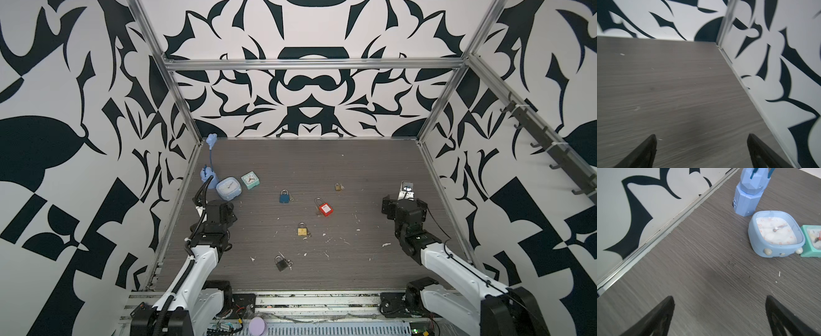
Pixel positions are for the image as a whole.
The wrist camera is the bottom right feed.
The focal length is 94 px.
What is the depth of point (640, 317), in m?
0.16
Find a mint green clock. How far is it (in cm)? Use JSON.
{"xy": [819, 241], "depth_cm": 19.2}
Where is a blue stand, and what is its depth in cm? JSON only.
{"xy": [748, 197], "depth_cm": 19.5}
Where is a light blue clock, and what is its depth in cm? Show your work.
Location: (775, 233)
Opposite edges: (775, 210), (777, 256)
Apparent span = √((777 − 775)² + (256 − 210)²) = 46 px
Actual span ≈ 9.2 cm
Depth = focal length × actual span / apparent span = 94 × 9.2 / 46 = 18.8 cm
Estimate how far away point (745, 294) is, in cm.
17.5
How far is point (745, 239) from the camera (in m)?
0.22
